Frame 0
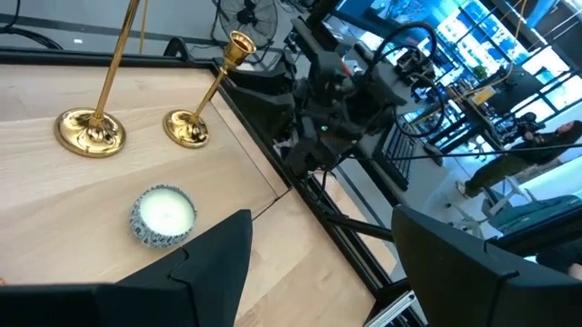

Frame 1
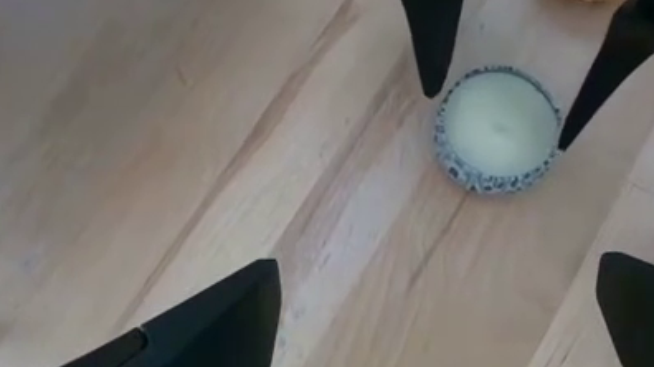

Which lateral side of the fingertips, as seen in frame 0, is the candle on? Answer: left
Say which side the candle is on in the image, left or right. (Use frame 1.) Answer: right
